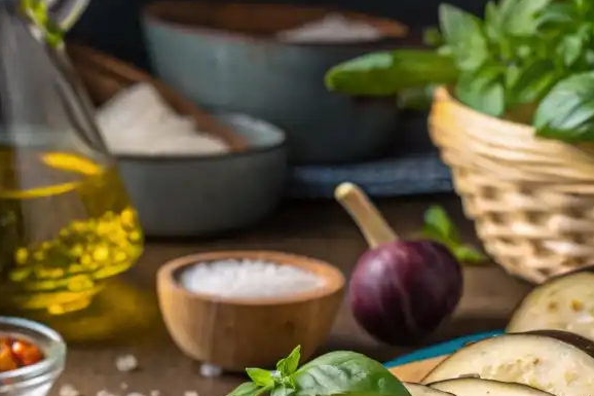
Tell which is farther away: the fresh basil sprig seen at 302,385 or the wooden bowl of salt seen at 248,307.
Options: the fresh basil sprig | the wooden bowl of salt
the wooden bowl of salt
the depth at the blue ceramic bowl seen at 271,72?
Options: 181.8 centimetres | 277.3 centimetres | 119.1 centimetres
119.1 centimetres
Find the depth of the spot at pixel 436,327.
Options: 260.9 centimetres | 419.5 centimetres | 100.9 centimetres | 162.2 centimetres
100.9 centimetres
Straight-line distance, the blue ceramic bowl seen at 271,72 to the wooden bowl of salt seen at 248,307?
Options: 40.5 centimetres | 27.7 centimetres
27.7 centimetres
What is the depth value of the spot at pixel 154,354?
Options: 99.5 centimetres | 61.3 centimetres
99.5 centimetres
